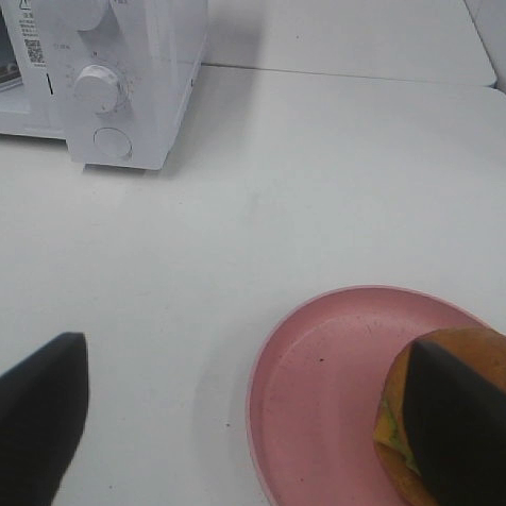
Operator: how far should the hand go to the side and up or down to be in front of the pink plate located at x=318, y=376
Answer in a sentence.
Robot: For a straight-on approach to the pink plate located at x=318, y=376, shift the end effector 52 millimetres to the right and 162 millimetres down.
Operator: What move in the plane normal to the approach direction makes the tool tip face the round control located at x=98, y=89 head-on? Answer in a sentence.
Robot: You point straight at the round control located at x=98, y=89 after moving 124 millimetres to the left and 26 millimetres up.
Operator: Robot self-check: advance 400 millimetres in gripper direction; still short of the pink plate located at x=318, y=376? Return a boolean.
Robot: False
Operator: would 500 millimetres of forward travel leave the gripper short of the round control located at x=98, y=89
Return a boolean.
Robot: False
